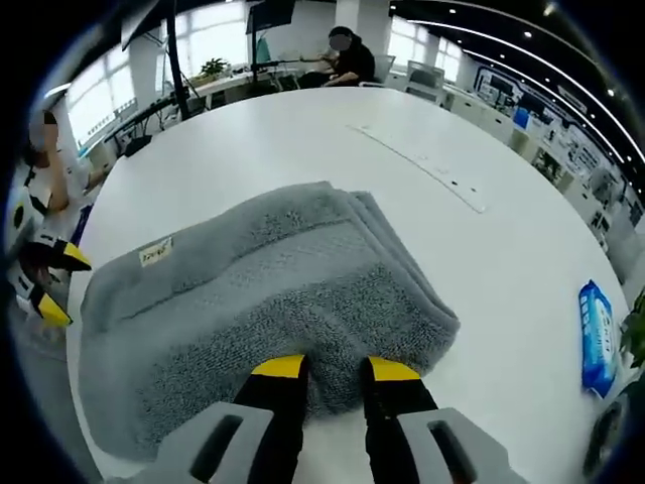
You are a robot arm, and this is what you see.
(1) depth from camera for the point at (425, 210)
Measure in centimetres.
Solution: It's 21.2 centimetres away.
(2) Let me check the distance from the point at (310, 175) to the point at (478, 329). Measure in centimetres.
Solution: 23.2 centimetres
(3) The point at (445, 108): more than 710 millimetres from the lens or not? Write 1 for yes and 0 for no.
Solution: 1
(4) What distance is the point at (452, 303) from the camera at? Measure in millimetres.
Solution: It's 149 millimetres away.
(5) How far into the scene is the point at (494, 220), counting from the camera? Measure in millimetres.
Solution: It's roughly 217 millimetres from the lens.
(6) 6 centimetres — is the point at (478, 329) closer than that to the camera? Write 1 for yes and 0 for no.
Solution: 0
